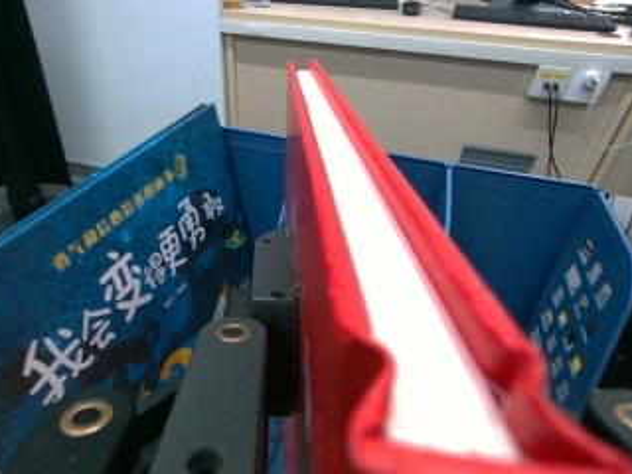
1. Tell me how far into the scene the point at <133, 222> sits, measured from the camera. No need to be exact. Write numbers in words.
two hundred nineteen millimetres
2. I need to know: is the point at <93, 121> over 890 millimetres from the camera?
yes
3. Estimate the extra distance from the camera to the point at <522, 255> compared with the point at <613, 338>. No need to be exact. Write numbers in words.
eighty-seven millimetres
4. Is the point at <247, 95> further away from the camera than the point at <162, 200>?
yes
